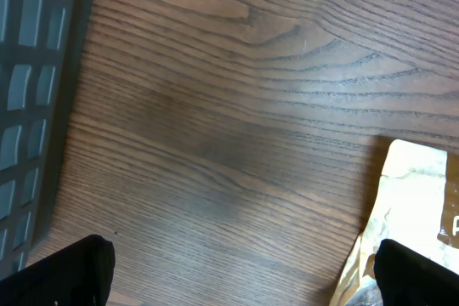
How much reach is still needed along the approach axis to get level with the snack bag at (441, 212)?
It's 4.1 inches.
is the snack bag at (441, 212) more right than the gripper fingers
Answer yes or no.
Yes.
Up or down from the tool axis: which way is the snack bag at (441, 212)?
The gripper should go down.
